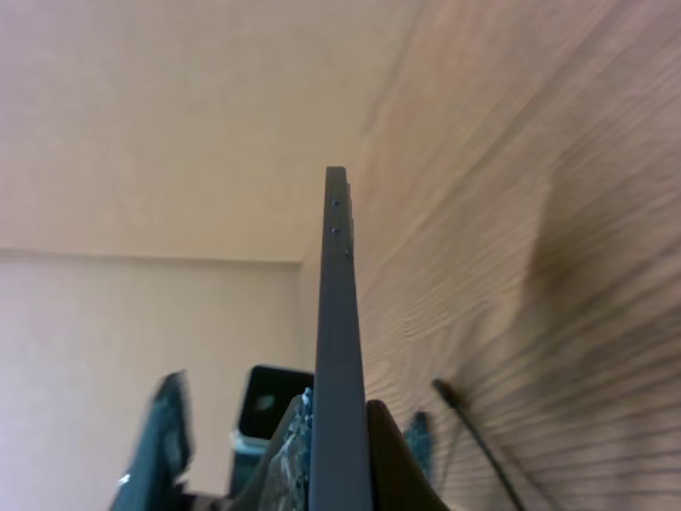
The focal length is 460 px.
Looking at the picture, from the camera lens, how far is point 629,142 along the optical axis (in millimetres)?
185

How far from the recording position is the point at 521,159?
0.252 metres

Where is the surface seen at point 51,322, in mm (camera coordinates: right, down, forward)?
(-522, 122, 842)

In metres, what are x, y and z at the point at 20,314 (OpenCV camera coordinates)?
(-0.572, 0.105, 0.833)

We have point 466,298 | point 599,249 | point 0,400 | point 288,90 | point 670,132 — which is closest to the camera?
point 670,132

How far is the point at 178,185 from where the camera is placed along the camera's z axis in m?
0.635

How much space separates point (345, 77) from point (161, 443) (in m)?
0.391

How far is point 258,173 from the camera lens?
2.009ft

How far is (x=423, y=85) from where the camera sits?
14.74 inches

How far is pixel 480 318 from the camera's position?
0.292 m

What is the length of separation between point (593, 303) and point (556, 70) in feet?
0.380

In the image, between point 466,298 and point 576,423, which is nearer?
point 576,423

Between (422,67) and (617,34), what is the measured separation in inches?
8.05

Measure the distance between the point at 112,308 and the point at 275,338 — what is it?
1.034 feet

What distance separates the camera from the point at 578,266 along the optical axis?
0.694 ft

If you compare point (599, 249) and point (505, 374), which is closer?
point (599, 249)

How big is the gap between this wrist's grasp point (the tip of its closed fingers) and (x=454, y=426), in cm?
25.9

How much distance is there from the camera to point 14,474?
2.433 ft

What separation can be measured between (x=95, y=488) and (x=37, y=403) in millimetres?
175

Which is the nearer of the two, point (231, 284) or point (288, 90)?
point (288, 90)

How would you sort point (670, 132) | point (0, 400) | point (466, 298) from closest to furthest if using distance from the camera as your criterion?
point (670, 132) < point (466, 298) < point (0, 400)

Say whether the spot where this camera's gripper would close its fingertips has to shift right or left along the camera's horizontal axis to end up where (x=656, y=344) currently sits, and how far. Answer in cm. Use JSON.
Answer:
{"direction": "right", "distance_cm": 11.9}

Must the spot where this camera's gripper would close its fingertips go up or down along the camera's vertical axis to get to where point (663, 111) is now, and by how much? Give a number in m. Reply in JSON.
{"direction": "up", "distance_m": 0.089}

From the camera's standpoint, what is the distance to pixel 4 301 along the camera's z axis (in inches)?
32.81

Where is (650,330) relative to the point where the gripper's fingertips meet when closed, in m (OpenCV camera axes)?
(0.119, -0.005, 0.081)

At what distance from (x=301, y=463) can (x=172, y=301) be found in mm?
918

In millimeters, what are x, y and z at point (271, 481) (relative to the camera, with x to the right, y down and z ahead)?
(-9, 30, 61)
